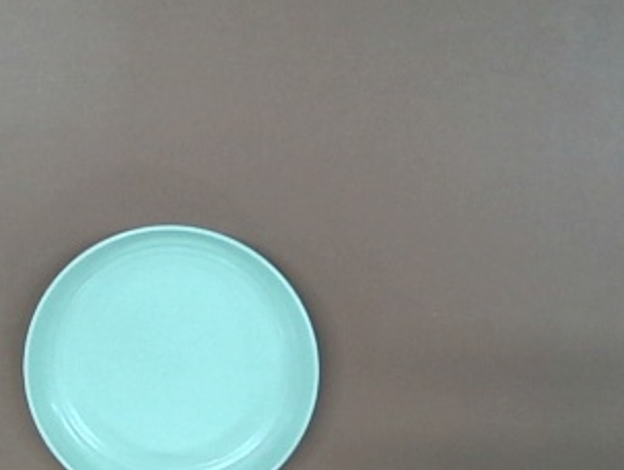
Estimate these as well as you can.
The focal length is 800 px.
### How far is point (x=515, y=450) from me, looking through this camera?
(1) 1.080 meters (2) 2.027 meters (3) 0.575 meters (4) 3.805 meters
3

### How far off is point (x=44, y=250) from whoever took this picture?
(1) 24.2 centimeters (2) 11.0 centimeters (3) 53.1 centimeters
3

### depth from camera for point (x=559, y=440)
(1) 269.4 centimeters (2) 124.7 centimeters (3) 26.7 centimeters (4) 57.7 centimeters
4

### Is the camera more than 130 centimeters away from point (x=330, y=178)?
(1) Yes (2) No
2

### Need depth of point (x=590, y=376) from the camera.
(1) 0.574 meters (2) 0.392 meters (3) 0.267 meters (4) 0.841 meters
1

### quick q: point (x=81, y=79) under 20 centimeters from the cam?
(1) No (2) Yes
1

